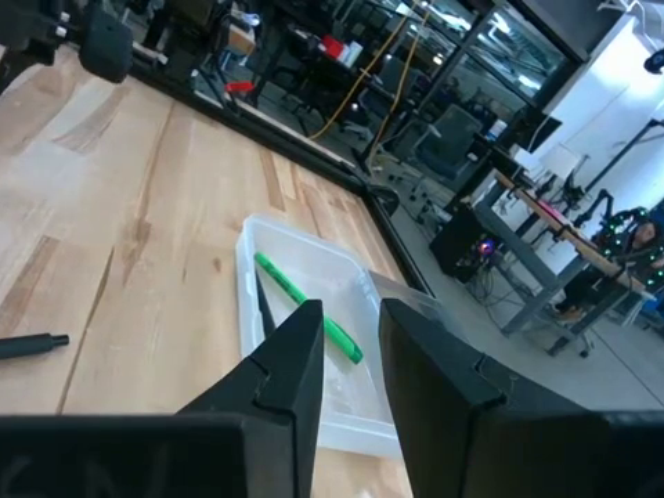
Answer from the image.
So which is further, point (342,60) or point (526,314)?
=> point (342,60)
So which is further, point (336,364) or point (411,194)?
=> point (411,194)
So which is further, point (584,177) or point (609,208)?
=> point (584,177)
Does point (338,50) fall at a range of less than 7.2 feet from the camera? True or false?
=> false
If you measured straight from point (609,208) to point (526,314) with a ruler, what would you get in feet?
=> 3.6 feet
